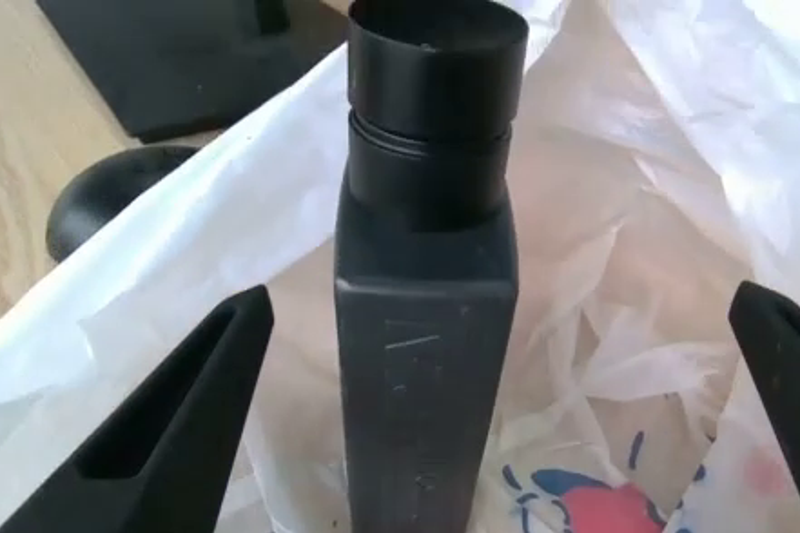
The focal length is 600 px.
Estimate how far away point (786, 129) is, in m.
0.15
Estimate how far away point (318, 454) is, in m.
0.18
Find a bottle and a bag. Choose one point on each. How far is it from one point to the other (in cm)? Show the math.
Bottle: at (425, 238), depth ~ 10.6 cm
Bag: at (751, 142), depth ~ 15.9 cm
Offset across the image ~ 9.1 cm
Depth offset = 15.9 - 10.6 = 5.3 cm
Total distance = sqrt(offset across the image**2 + depth offset**2) = sqrt(9.1**2 + 5.3**2) = 10.5 cm
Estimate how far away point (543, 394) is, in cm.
21.2
